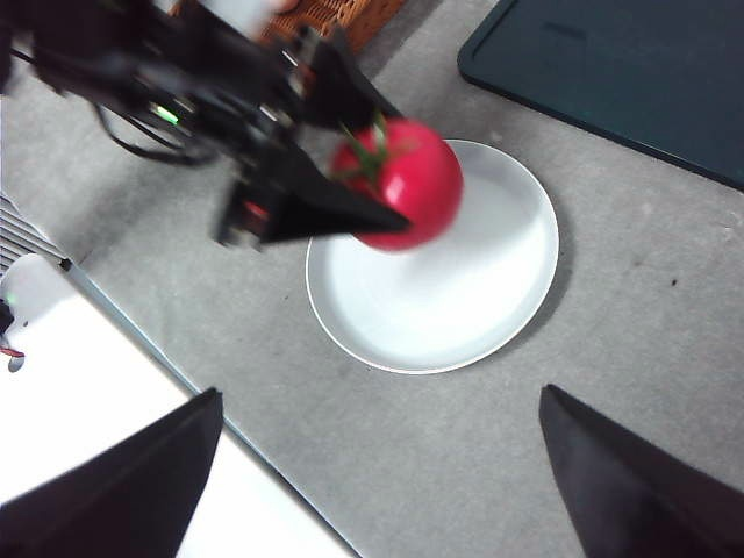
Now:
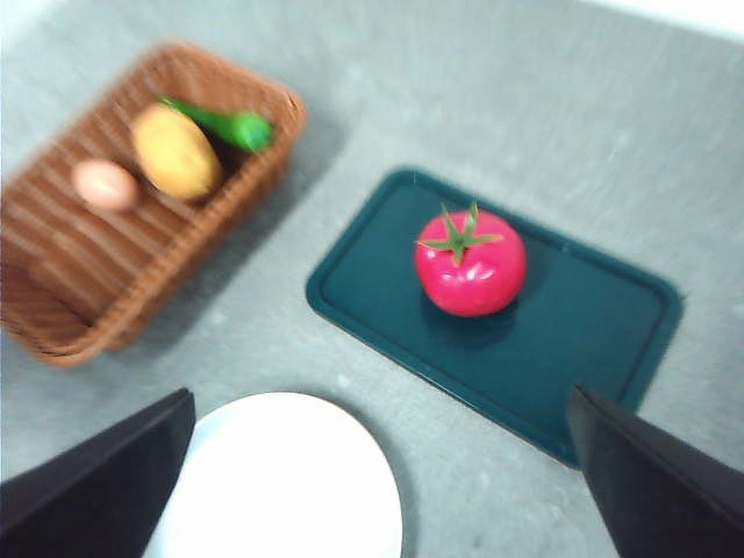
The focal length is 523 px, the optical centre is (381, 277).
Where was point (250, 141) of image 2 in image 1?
out of view
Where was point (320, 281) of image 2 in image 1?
[473, 50]
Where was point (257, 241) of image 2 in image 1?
[409, 28]
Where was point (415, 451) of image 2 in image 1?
[571, 188]
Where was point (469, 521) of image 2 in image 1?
[628, 243]
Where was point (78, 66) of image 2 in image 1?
out of view
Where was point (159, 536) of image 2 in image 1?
[328, 261]
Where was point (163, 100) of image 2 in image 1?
out of view
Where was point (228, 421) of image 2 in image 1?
hidden
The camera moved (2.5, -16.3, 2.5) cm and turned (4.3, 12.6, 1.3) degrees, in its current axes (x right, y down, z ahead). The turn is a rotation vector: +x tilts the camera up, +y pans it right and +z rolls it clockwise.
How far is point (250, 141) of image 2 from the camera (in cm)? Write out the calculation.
In image 1: out of view, so can't triangulate
Depth by eye ≈ 43.4 cm
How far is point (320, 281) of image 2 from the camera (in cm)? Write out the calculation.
In image 1: (473, 50)
Lens distortion: small
With the camera's turn undone = (473, 50) rotated by (-4.3, -12.6, -1.3) degrees = (352, 97)
Disparity in y = 97 - 281 = -184 px
Pixels from centre = 97 - 277 = -180 px
Depth = (focal length × move down - pixels from centre × move ahead) / disparity = (523 × (-16.3) - (-180) × 2.5) / (-184) = (-8524.9 - (-450)) / (-184) = -8074.9 / (-184) = 43.9 cm
